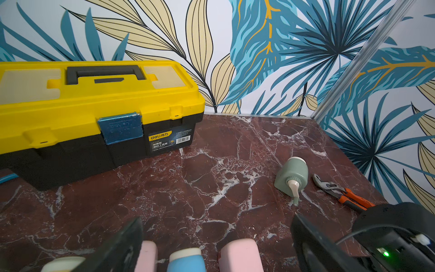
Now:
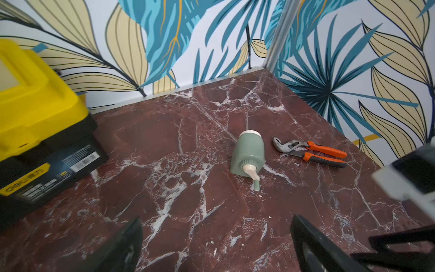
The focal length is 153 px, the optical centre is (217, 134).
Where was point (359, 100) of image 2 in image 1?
[403, 170]
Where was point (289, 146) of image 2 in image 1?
[327, 185]
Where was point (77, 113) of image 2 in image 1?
[201, 108]
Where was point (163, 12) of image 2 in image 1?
[251, 63]
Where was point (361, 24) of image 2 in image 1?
[410, 105]
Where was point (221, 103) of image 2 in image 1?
[272, 134]
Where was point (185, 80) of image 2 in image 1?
[246, 110]
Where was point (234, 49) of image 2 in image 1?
[291, 97]
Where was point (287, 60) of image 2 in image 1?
[334, 117]
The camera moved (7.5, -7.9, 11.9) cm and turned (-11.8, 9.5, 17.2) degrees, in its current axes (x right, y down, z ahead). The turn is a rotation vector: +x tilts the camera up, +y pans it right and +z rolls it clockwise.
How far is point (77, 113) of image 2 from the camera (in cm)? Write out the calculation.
Same point in image 1: (201, 108)
Lens distortion: small
With the camera's turn undone = (201, 108) rotated by (11.8, -9.5, -17.2) degrees = (161, 83)
Disparity in x = 161 − 77 = 84 px
Pixels from centre = 161 − 217 = -56 px
Depth = (focal length × move right − pixels from centre × move ahead) ÷ disparity = (153 × 7.5 − (-56) × 11.9) ÷ 84 = (1147.5 − (-666.4)) ÷ 84 = 1813.9 ÷ 84 = 21.6 cm
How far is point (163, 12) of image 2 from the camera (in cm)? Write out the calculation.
Same point in image 1: (251, 63)
Lens distortion: small, but non-square pixels can throw off triangulation
Depth ≈ 36.0 cm
